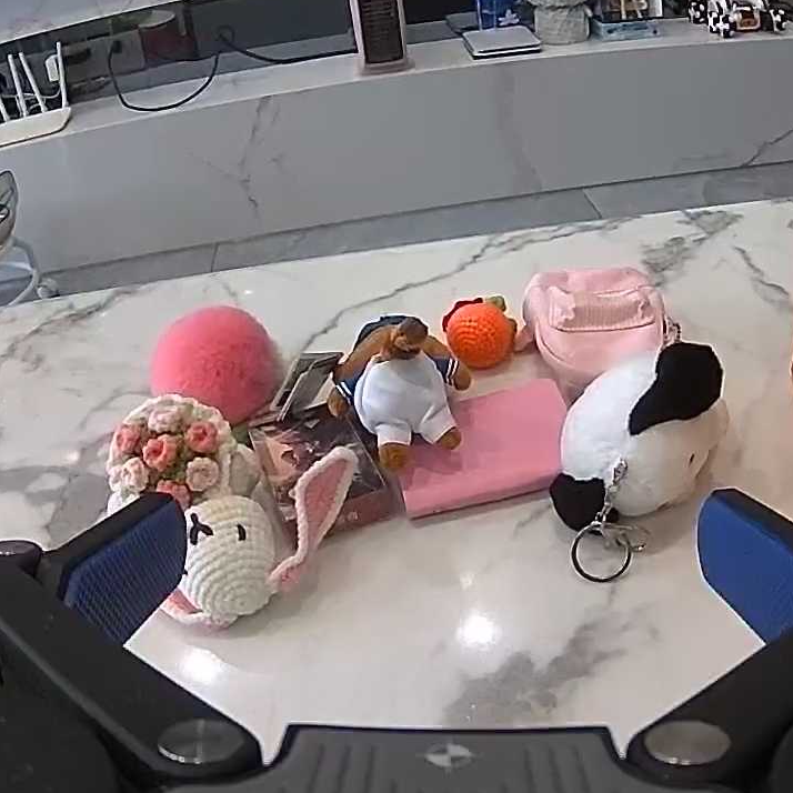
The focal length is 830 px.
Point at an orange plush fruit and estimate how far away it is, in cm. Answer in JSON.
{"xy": [482, 335], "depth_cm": 52.9}
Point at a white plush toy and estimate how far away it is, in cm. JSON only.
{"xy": [636, 445], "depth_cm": 36.8}
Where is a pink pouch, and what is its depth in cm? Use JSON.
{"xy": [586, 320], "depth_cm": 50.1}
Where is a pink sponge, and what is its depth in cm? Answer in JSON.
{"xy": [217, 355], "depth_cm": 46.5}
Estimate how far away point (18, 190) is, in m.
1.585
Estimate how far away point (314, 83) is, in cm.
160.9
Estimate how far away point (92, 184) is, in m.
1.605
